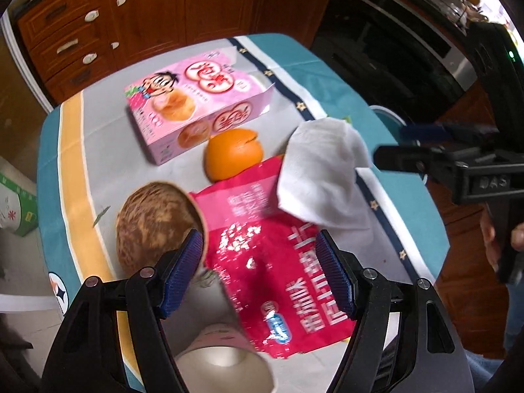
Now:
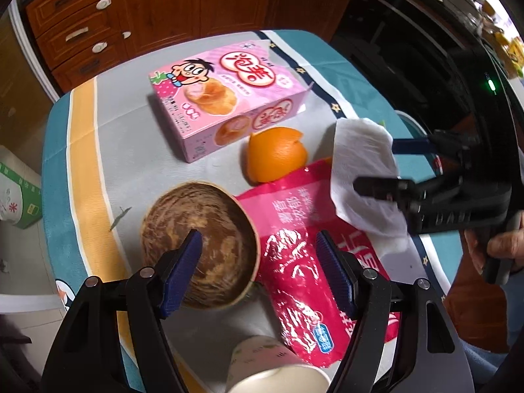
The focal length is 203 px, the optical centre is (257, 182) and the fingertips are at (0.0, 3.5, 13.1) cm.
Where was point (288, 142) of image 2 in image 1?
[240, 142]
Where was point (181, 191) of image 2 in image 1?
[147, 189]
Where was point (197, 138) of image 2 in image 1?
[160, 143]
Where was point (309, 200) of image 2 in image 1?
[263, 194]
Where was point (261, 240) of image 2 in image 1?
[214, 232]
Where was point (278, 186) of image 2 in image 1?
[233, 183]
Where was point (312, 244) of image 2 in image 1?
[265, 236]
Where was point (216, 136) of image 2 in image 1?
[178, 141]
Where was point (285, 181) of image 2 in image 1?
[240, 178]
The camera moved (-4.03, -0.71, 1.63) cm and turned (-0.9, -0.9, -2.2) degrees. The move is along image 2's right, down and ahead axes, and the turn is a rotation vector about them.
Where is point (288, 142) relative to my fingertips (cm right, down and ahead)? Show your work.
In image 1: (240, 142)
Lens distortion: small
Corrected for the turn = (240, 142) rotated by (0.9, 0.9, 2.2) degrees = (245, 138)
Shift in x = 245 − 288 = -43 px
Pixels from centre = 245 − 257 = -12 px
Depth = (focal length × move right − pixels from centre × move ahead) ÷ shift = (203 × (-4.03) − (-12) × 1.63) ÷ (-43) = (-818.09 − (-19.56)) ÷ (-43) = -798.53 ÷ (-43) = 18.6 cm
Right of the camera = (x − centre x) × depth ÷ focal length = (288 − 257) × 18.6 ÷ 203 = 2.8 cm
Down from the camera = (y − centre y) × depth ÷ focal length = (142 − 182) × 18.6 ÷ 203 = -3.7 cm
Offset = (right, down, depth) − fingertips = (2.8, -3.7, 18.6) − (0.0, 3.5, 13.1) = (2.8, -7.2, 5.5) cm
Between the fingers? no
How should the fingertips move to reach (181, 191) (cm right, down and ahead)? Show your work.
In image 1: (147, 189)
Lens distortion: too large to triangulate
Depth by eye ≈ 16.2 cm
Right of the camera ≈ -6.4 cm
Down from the camera ≈ 0.7 cm
Offset = (right, down, depth) − fingertips = (-6.4, 0.7, 16.2) − (0.0, 3.5, 13.1) = (-6.4, -2.8, 3.1) cm
Between the fingers? no
